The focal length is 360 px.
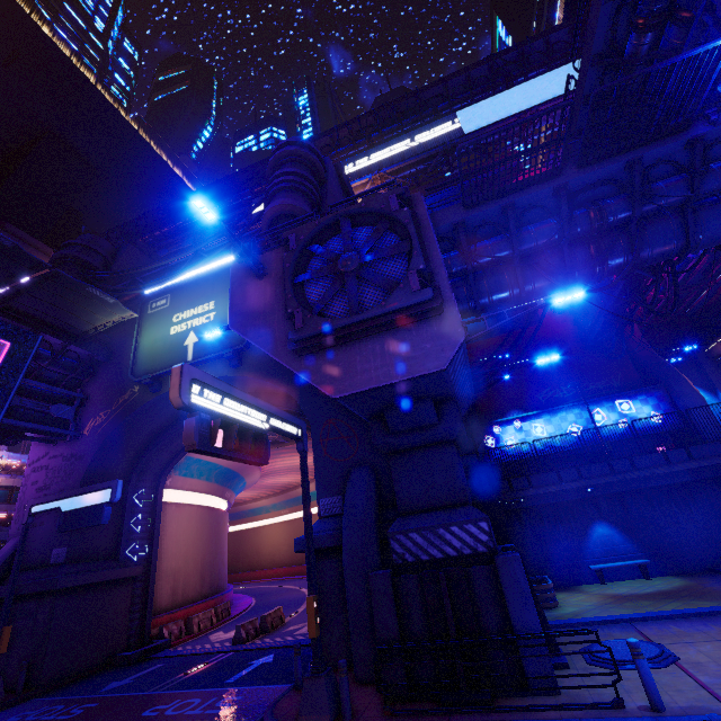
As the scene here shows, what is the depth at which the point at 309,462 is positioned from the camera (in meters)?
40.3

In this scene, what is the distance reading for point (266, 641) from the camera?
1734 centimetres

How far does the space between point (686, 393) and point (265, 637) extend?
95.6ft

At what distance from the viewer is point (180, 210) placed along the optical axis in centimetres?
4878

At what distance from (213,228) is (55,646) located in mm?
43184

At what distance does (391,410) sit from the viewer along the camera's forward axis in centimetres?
1154

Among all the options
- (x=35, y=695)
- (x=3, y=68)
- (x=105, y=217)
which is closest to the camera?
(x=35, y=695)

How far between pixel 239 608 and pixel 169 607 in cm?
772

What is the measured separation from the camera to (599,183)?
10.9 m

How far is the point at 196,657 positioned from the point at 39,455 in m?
14.0

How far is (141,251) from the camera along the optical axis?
28.5 m

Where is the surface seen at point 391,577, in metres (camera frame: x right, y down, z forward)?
(0.84, 5.86, 9.74)

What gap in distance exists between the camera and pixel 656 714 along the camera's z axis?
658cm

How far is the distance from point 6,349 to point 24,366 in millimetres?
1056

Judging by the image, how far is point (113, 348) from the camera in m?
21.9

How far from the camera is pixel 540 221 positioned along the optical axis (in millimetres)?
12047

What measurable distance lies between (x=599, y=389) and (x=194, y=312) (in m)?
27.9

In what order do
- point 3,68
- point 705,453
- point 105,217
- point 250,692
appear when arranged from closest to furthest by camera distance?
point 250,692
point 705,453
point 3,68
point 105,217

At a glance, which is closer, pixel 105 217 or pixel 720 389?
pixel 720 389

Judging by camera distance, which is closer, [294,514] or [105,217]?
[294,514]

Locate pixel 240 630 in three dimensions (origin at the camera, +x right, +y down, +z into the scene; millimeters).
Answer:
(-5881, 13226, 17672)

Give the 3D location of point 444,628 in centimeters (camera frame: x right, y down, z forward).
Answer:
(208, 663, 894)

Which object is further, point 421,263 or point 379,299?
point 379,299
